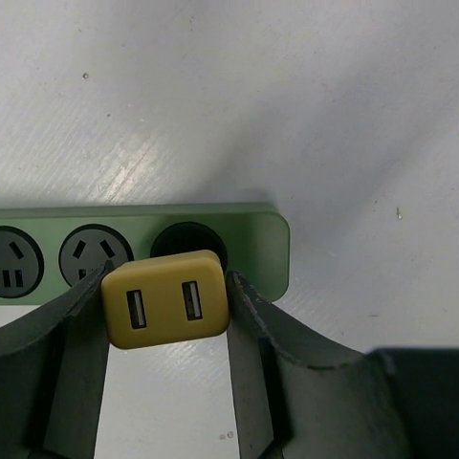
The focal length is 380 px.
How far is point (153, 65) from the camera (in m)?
0.188
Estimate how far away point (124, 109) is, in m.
0.193
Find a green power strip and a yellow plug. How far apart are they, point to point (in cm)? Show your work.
Green power strip: pixel (26, 256), depth ≈ 17.7 cm
Yellow plug: pixel (164, 304), depth ≈ 11.8 cm
Gap across the image ≈ 7.0 cm
Depth gap = 17.7 - 11.8 = 5.9 cm
Distance = sqrt(gap across the image^2 + depth gap^2) = sqrt(7.0^2 + 5.9^2) = 9.2 cm
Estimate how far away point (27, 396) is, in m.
0.065
